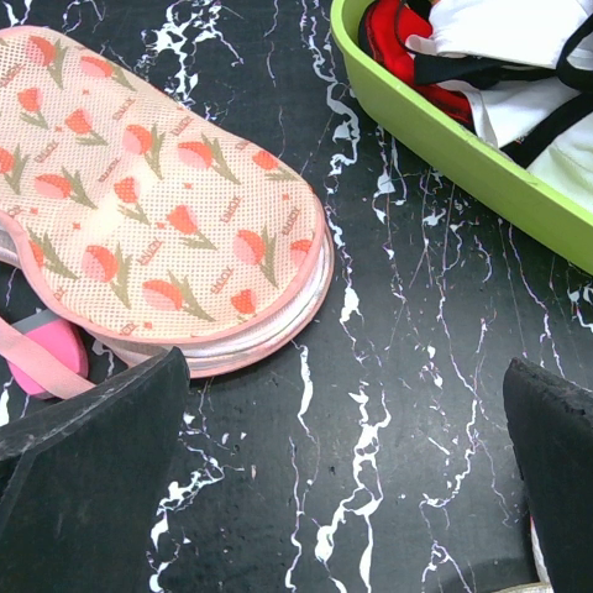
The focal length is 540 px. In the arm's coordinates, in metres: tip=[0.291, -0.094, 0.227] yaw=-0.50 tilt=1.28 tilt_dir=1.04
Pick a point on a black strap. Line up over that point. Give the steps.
Black strap: at (572, 111)
Going straight down, the gripper lands at: (316, 461)
Error right in the image ≈ 0.166 m
Error up in the image ≈ 0.222 m
Image right, in the arm's axes = (cos(yaw), sin(yaw)) = (cos(-0.50), sin(-0.50)) = (0.878, -0.479)
Image up, in the arm's axes = (-sin(yaw), cos(yaw)) = (0.479, 0.878)
Move = error right × image right + error up × image up = 0.166 × (0.878, -0.479) + 0.222 × (0.479, 0.878) = (0.252, 0.115) m
New position = tip + move = (0.291, -0.094) + (0.252, 0.115) = (0.543, 0.021) m
Length of the move = √(0.252² + 0.115²) = 0.277 m
Already lined up (within 0.02 m)? 0.277 ≥ 0.02, so no
